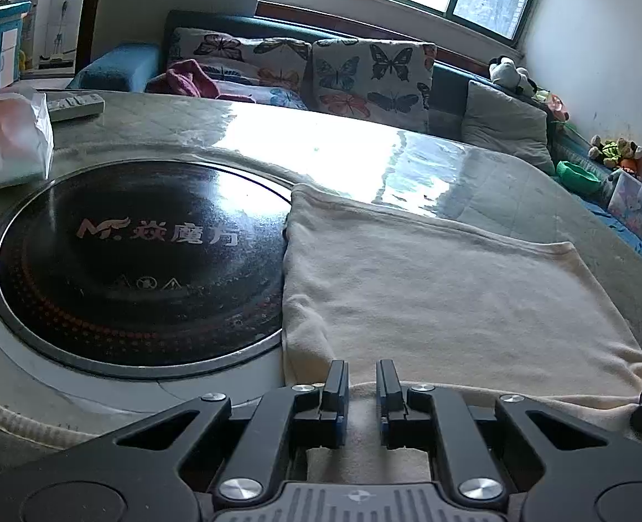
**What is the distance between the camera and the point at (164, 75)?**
about 1344 mm

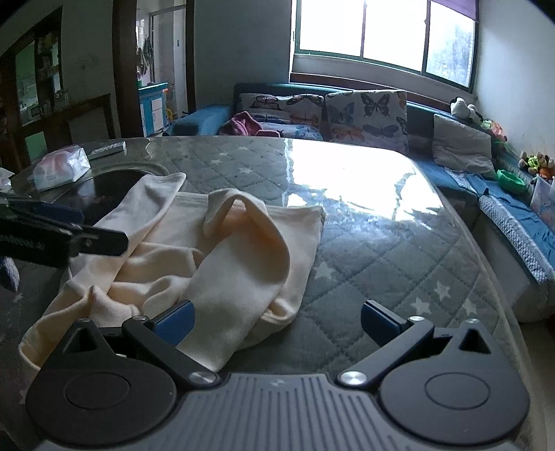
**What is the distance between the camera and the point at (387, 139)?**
about 1624 mm

